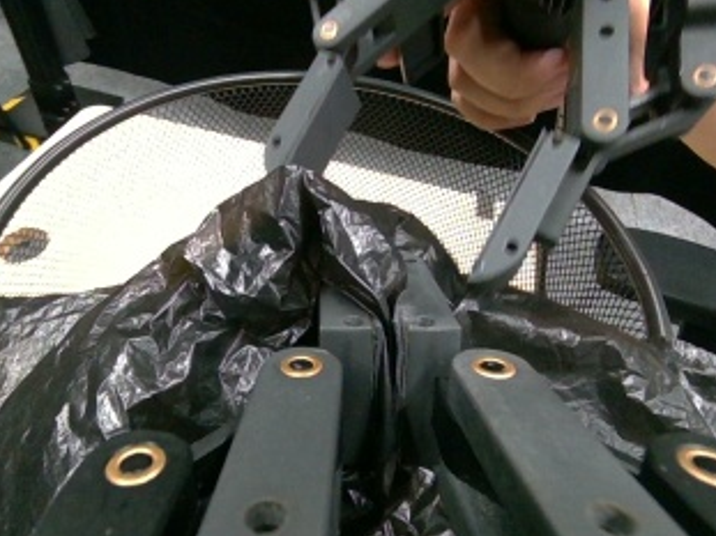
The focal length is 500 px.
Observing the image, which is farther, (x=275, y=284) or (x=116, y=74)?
(x=116, y=74)

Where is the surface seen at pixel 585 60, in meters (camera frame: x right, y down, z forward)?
(0.054, -0.049, 0.122)

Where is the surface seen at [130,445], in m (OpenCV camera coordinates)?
(-0.028, 0.022, 0.059)

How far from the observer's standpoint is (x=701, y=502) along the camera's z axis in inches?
2.12

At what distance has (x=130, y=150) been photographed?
1.986 feet

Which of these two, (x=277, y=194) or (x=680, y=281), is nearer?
(x=277, y=194)

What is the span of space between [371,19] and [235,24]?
54.53 inches

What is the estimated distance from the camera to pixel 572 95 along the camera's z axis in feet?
0.410

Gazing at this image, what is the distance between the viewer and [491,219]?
24.08 inches

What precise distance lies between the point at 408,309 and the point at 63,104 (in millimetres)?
1877

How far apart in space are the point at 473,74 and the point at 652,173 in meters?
1.480

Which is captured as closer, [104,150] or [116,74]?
[104,150]

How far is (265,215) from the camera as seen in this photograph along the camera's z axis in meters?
0.098

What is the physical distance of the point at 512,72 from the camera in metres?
0.178

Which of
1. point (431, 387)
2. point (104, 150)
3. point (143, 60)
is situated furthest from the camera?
point (143, 60)

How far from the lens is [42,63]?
1.460 meters

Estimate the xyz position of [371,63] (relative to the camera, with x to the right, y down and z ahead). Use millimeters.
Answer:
(4, -62, 151)

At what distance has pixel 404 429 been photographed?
8.8 cm

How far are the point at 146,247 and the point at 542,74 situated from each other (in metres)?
0.440

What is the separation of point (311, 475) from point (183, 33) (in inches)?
63.88

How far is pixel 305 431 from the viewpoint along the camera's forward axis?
61mm

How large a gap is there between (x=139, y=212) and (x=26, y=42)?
1.309 metres

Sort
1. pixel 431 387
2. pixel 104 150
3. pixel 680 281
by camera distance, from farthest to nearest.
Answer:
pixel 104 150
pixel 680 281
pixel 431 387
